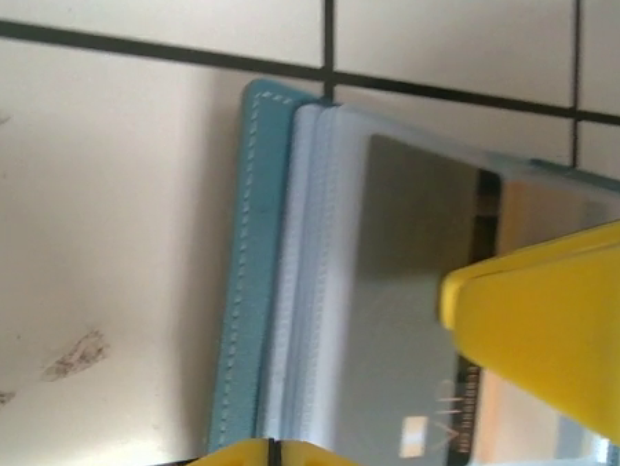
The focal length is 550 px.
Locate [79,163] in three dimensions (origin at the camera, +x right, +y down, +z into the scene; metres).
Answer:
(-0.051, -0.015, 0.118)

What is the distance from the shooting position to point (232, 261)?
0.124 meters

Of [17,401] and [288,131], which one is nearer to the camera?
[17,401]

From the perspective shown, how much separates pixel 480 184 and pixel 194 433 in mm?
101

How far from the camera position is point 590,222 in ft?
0.587

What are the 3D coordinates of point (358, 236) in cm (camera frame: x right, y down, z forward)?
(1.2, 0.1, 13.3)

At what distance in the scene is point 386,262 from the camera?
0.137 metres

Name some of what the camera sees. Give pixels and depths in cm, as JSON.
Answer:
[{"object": "card holder", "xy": [250, 280], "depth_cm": 12.5}]

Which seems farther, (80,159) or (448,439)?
(448,439)

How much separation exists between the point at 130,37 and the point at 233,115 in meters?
0.029

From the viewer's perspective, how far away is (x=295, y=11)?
0.477ft

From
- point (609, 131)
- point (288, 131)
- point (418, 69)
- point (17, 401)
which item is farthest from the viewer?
point (609, 131)

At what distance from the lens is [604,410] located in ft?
0.292

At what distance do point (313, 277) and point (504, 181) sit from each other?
6.8 cm

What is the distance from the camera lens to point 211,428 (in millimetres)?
123

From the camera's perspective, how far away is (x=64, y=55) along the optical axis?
0.117 metres

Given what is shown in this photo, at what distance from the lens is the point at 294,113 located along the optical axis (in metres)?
0.131

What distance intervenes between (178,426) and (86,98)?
7.9cm
